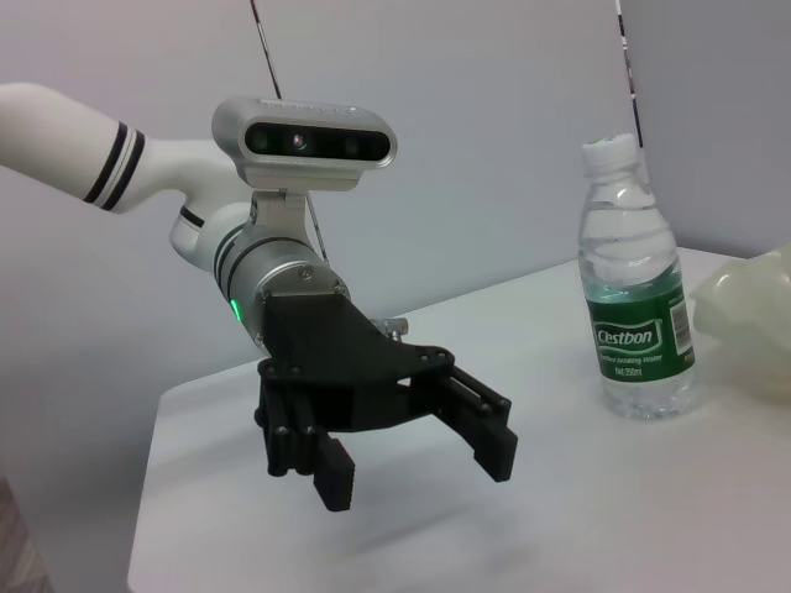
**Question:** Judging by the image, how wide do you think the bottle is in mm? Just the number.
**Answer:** 57

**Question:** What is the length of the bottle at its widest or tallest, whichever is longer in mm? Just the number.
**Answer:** 176

